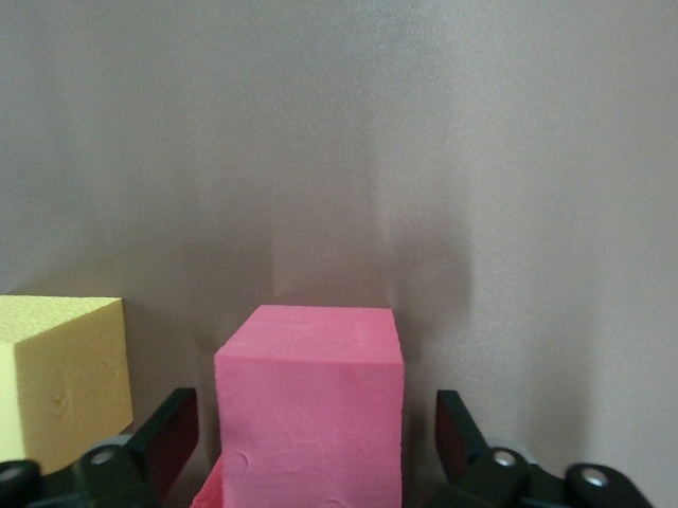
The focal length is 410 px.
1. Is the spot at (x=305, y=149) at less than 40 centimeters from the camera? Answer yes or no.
Yes
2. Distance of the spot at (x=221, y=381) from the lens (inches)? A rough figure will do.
5 inches
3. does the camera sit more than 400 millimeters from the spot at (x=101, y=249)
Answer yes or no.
No
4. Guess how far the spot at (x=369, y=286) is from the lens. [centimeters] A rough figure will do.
18 centimeters
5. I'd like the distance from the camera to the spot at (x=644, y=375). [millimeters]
179 millimeters
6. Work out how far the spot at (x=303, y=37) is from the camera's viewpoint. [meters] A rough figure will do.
0.17 meters
